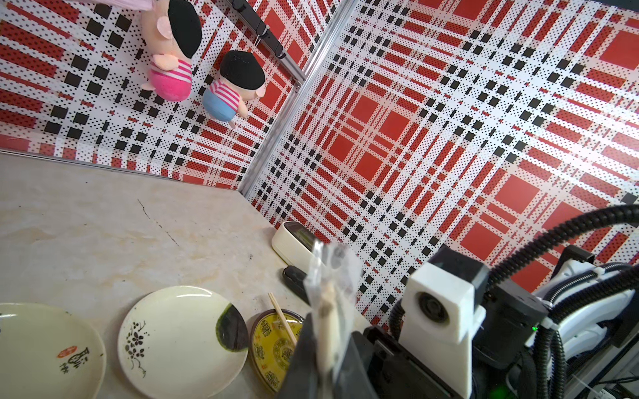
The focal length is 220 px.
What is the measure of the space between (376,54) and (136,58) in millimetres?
645

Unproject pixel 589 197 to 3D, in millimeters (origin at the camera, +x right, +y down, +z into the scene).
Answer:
(612, -1, 515)

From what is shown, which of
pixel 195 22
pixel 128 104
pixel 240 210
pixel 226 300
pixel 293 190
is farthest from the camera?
pixel 293 190

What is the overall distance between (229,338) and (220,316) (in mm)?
35

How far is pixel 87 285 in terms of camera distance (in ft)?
0.900

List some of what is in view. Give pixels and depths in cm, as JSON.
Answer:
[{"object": "yellow dish", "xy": [273, 345], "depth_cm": 35.7}]

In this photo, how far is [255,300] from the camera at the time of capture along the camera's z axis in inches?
16.64

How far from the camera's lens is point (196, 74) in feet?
1.837

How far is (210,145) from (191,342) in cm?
55.2

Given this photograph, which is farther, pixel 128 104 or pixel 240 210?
pixel 240 210

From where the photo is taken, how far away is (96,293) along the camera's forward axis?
27.3 cm

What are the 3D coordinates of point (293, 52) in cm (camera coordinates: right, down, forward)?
(-9.5, -43.8, 72.3)

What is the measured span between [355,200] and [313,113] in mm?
335

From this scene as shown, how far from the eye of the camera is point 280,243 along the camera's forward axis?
0.596 metres

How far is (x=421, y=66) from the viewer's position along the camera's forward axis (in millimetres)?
680

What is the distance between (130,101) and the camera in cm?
49.8

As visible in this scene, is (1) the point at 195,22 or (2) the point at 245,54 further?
(2) the point at 245,54

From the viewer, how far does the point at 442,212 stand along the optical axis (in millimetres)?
627
